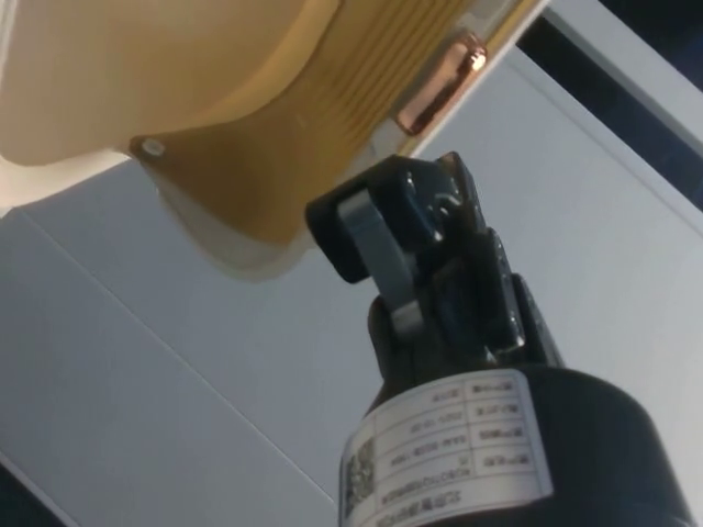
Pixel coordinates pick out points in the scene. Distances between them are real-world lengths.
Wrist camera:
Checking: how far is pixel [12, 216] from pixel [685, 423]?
Roughly 136.2 centimeters.

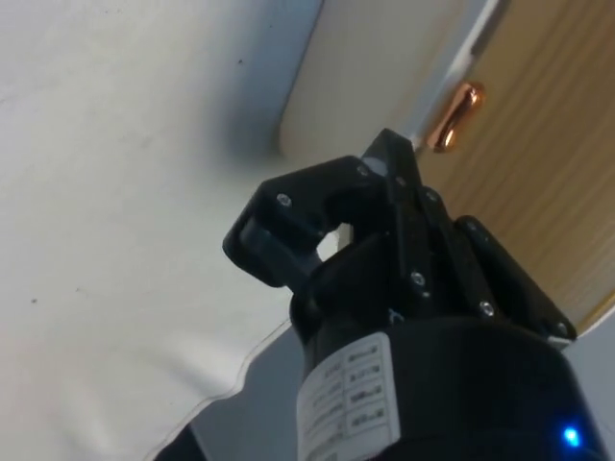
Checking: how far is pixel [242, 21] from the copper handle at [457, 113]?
Roughly 16.2 centimeters.

